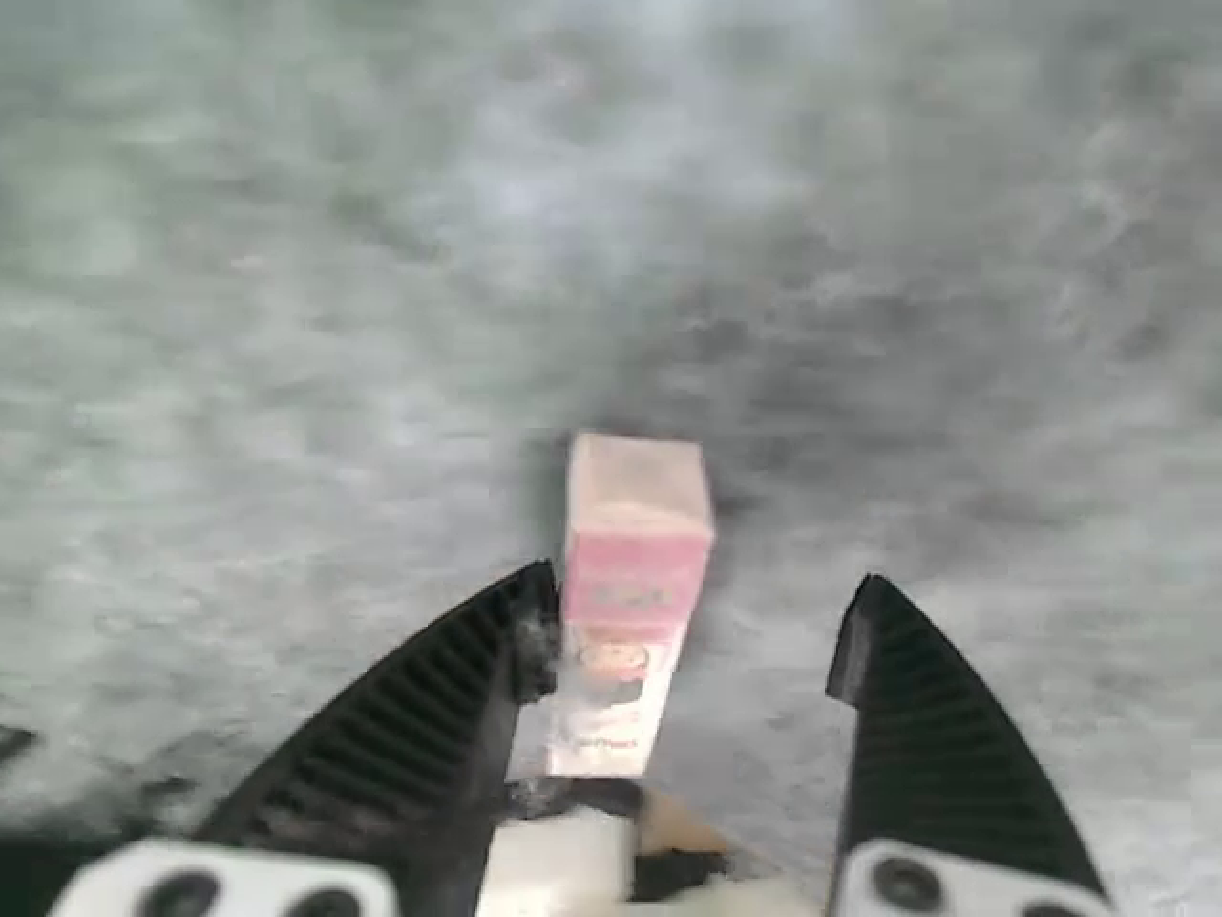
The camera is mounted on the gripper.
Operator: How much is the width of the pink eraser box?
Robot: 16 millimeters
Operator: From this vantage point, how far off is the pink eraser box?
Robot: 96 millimeters
